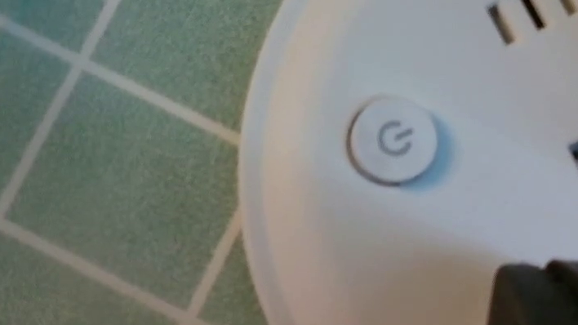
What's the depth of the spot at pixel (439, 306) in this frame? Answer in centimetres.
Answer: It's about 13.2 cm away.
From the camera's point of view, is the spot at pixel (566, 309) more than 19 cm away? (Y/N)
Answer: N
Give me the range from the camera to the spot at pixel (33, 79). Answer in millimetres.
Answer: 161 mm or so.
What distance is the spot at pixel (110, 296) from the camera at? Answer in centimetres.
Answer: I'd estimate 15.7 cm.
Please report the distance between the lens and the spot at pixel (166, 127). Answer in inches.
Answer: It's 6.3 in away.
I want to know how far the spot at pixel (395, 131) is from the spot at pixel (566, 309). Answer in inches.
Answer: 1.8 in or so.
